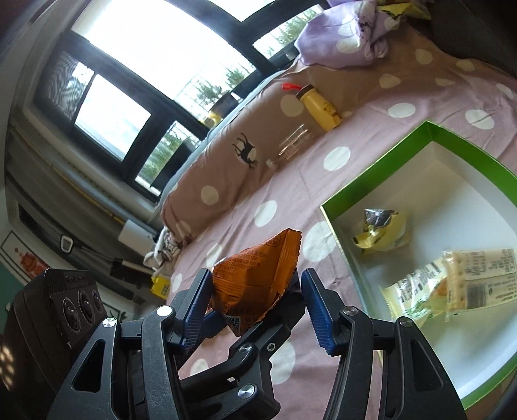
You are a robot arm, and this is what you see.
> open gripper how much for the orange packet at (252,279)?
[A] 5.4 centimetres
[B] 8.4 centimetres
[C] 3.4 centimetres
C
> I want to know how far the orange packet at (252,279) is from the camera.
[A] 15.5 centimetres
[B] 10.4 centimetres
B
